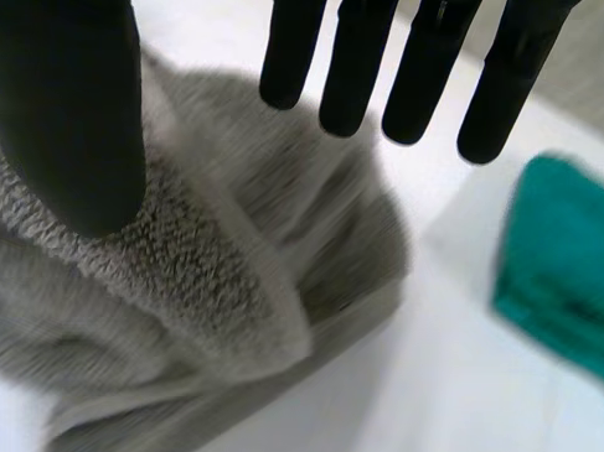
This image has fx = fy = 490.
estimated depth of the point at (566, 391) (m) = 0.326
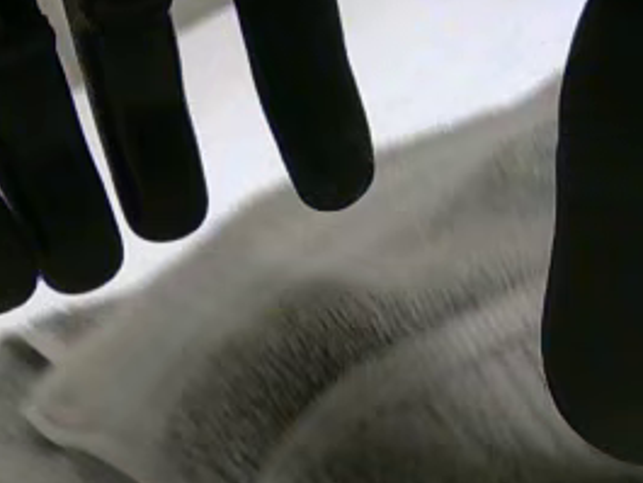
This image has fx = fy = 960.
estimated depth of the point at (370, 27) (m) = 0.508
